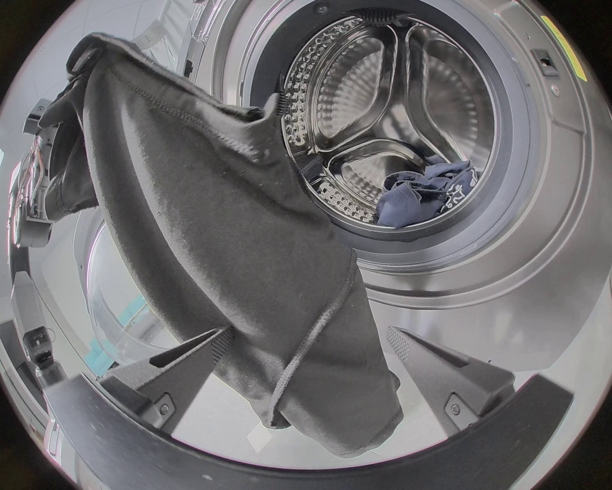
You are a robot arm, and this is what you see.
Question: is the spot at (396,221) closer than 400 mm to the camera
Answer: Yes.

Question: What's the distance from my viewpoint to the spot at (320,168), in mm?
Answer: 485

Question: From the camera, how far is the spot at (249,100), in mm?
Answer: 167

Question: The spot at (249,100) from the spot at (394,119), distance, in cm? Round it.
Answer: 32

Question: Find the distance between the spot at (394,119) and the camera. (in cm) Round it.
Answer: 29

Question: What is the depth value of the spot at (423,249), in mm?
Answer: 163

